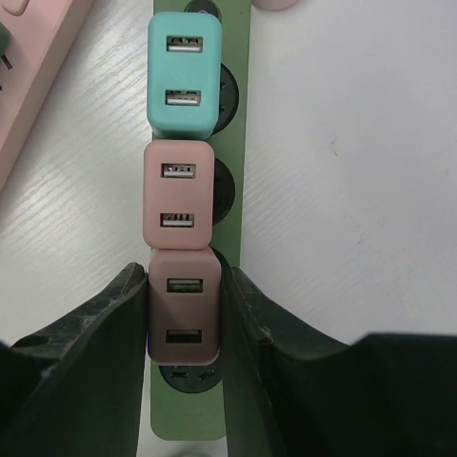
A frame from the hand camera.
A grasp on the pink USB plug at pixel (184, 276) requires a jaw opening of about 0.9 inches.
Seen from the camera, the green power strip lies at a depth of 7.9 inches.
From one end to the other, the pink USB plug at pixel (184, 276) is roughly 1.6 inches.
